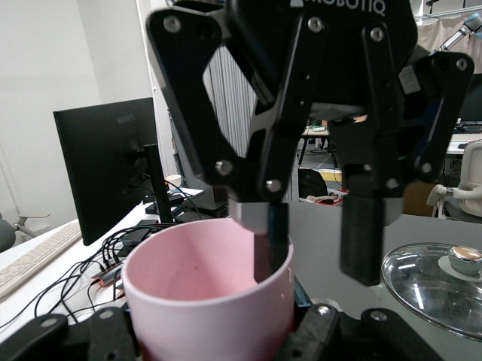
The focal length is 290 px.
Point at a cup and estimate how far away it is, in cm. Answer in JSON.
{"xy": [199, 306], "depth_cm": 8.2}
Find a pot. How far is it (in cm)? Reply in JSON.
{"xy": [431, 285], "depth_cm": 46.1}
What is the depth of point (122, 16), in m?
2.051
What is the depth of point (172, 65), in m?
0.099
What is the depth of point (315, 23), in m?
0.109
